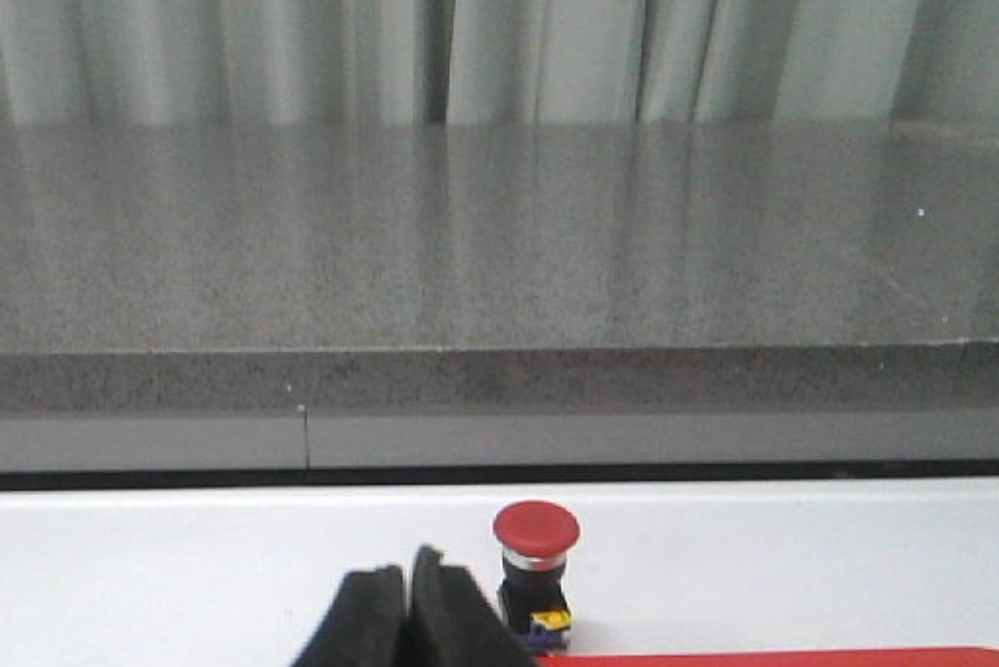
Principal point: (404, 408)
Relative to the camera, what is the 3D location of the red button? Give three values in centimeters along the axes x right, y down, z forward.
[5.8, 5.4, 42.8]
